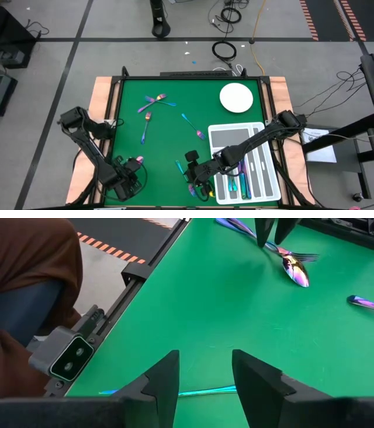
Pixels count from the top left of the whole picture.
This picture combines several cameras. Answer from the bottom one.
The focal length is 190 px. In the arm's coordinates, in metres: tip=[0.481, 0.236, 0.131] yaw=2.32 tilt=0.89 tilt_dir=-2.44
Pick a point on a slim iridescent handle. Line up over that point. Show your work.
Slim iridescent handle: at (199, 392)
Going straight down, the gripper lands at: (191, 394)
Offset right in the picture ≈ 0.009 m
Offset up in the picture ≈ 0.002 m
Picture right, in the arm's axes = (cos(yaw), sin(yaw)) = (cos(2.32), sin(2.32)) = (-0.681, 0.732)
Picture up, in the arm's axes = (-sin(yaw), cos(yaw)) = (-0.732, -0.681)
Move = offset right · picture right + offset up · picture up = 0.009 · (-0.681, 0.732) + 0.002 · (-0.732, -0.681) = (-0.008, 0.005) m
New position = tip + move = (0.481, 0.236) + (-0.008, 0.005) = (0.473, 0.241) m
Distance to move = √((-0.008)² + 0.005²) = 0.009 m
Lined up before the move (within 0.02 m)? 0.009 < 0.02, so yes
